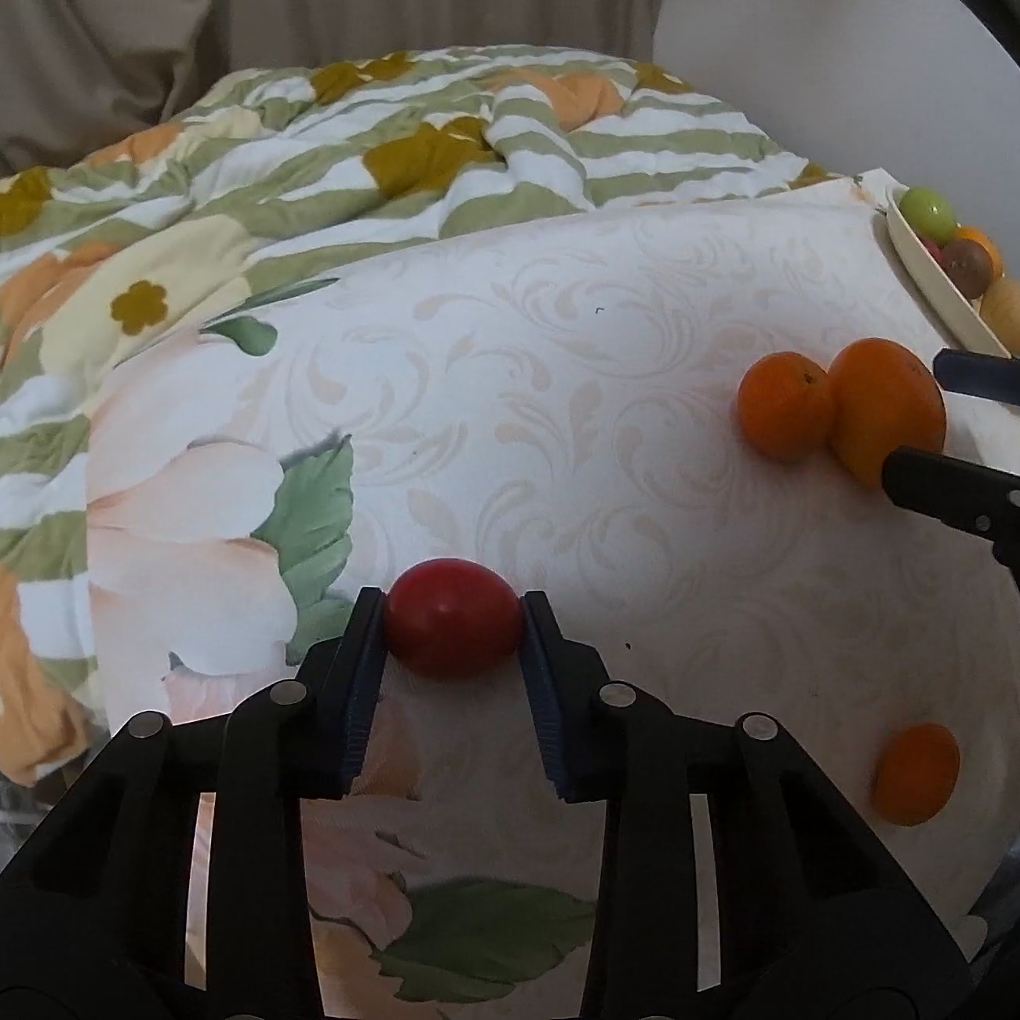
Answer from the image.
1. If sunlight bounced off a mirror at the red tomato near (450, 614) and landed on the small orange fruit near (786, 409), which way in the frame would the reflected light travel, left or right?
Right
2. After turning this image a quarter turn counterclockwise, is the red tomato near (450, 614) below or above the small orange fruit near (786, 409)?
Below
